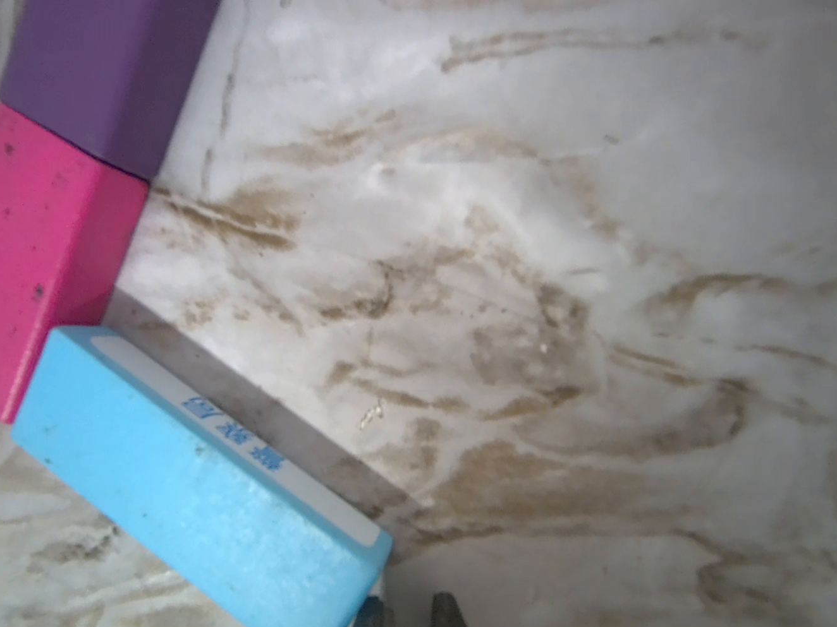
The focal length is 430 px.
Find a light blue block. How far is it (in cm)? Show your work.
Location: (192, 485)
Endpoints: (35, 372), (357, 610)
Size in pixels = √((357 - 35)² + (610 - 372)²) = 400 px
Real size ≈ 8.6 cm
Depth = focal length × real size / size in pixels = 430 × 8.6 / 400 = 9.2 cm
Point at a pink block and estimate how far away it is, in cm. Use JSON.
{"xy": [53, 209], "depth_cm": 9.0}
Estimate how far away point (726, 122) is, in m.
0.078
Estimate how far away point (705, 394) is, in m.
0.083
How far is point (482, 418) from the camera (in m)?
0.092
